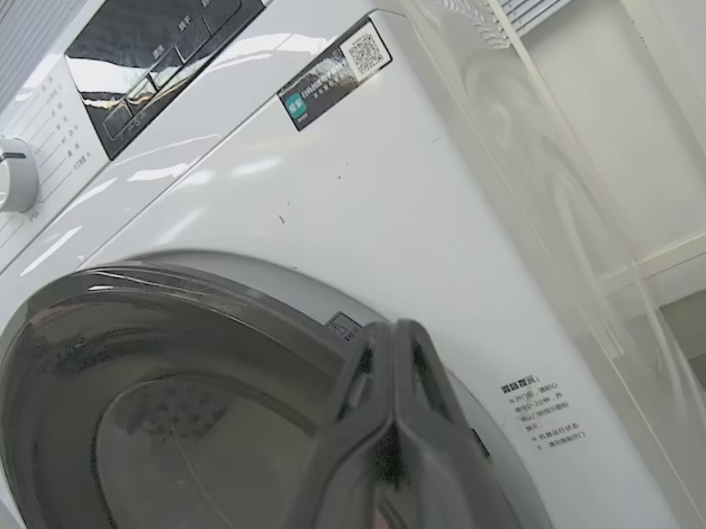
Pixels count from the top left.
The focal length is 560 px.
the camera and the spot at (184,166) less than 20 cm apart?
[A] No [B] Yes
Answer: A
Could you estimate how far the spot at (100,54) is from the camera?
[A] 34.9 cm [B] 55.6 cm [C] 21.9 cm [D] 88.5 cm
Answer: A
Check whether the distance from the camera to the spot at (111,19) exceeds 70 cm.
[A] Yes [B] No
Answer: B
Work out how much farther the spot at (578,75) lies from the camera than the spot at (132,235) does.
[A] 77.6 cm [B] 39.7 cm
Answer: A
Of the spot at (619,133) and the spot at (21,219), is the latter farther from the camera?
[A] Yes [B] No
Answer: B
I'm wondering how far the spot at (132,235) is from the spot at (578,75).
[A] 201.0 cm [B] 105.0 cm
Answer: B
